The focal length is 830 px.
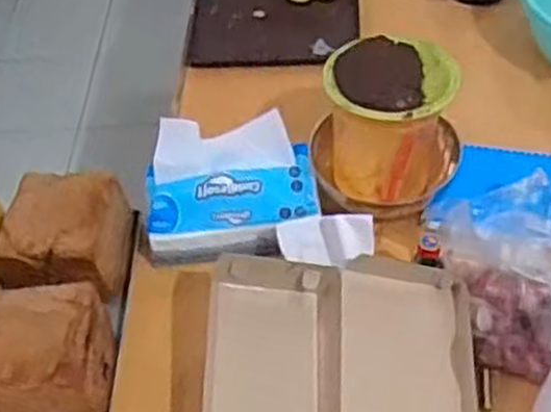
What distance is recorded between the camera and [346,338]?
2.620ft

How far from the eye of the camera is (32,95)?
2.206m

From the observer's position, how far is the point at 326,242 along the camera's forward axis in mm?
857

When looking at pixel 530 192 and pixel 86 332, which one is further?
pixel 530 192

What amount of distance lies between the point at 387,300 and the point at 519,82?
39.1cm

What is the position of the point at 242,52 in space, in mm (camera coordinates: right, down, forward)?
(-46, -213, 1158)

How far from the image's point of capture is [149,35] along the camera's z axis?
8.146 feet

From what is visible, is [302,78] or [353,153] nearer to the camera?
[353,153]

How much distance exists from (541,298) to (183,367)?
1.191 ft

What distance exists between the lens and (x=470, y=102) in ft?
3.370

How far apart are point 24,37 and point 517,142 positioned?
1753mm

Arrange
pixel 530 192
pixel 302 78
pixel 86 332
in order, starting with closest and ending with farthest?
pixel 86 332, pixel 530 192, pixel 302 78

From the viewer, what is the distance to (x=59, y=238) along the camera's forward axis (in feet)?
2.821

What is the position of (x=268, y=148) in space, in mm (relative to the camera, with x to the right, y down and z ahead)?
(-8, -63, 911)

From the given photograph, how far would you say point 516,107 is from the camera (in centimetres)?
102.9

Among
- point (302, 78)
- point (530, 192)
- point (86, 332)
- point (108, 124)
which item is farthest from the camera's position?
point (108, 124)

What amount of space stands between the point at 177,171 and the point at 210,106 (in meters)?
0.237

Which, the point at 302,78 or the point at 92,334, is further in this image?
the point at 302,78

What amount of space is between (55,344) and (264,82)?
51.2 cm

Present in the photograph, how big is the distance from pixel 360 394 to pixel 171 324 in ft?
0.744

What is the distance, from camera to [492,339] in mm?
812

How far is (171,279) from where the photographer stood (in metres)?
0.917

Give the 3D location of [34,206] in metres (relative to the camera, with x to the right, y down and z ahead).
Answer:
(-0.255, 0.001, 0.888)
